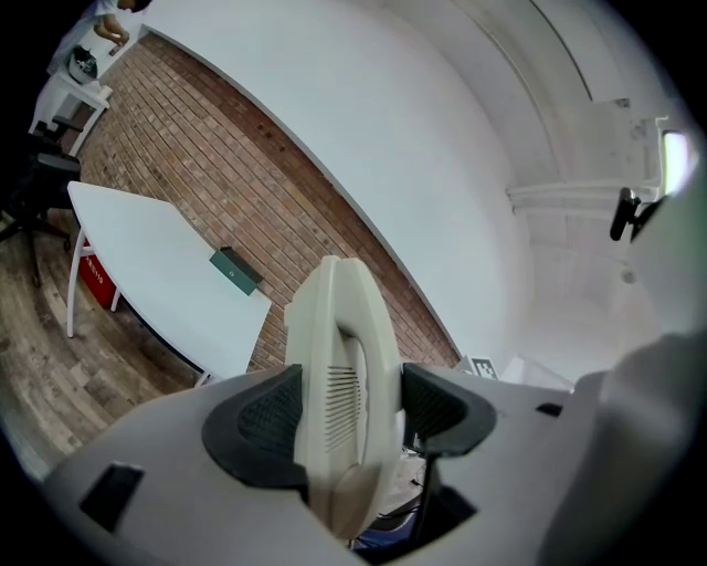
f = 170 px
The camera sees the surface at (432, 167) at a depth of 85 cm.
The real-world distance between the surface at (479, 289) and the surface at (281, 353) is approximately 162 cm.
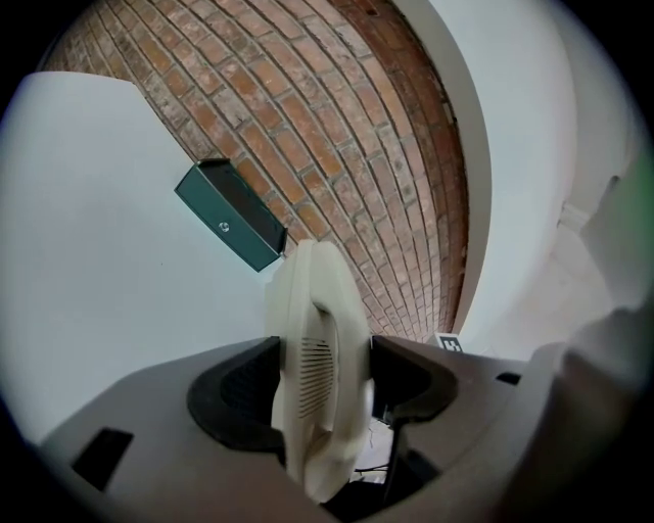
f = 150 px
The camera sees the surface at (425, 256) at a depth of 61 cm.
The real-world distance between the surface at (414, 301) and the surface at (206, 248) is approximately 94 cm.
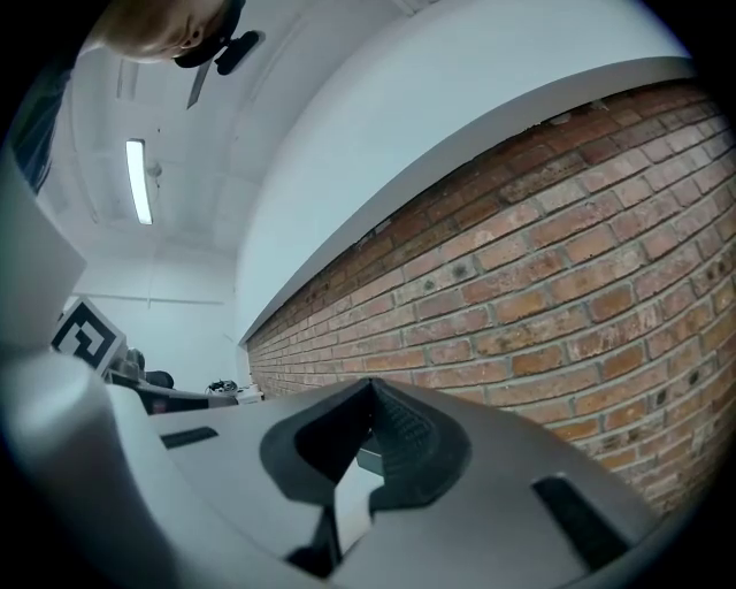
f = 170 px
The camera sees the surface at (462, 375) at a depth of 36 cm.
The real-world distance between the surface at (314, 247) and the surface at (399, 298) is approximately 34 cm.
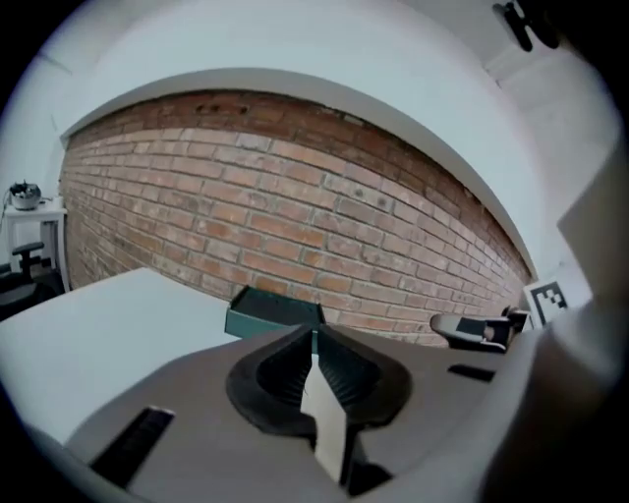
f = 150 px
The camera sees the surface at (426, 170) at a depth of 45 cm.
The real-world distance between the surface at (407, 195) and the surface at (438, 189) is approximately 18 cm.
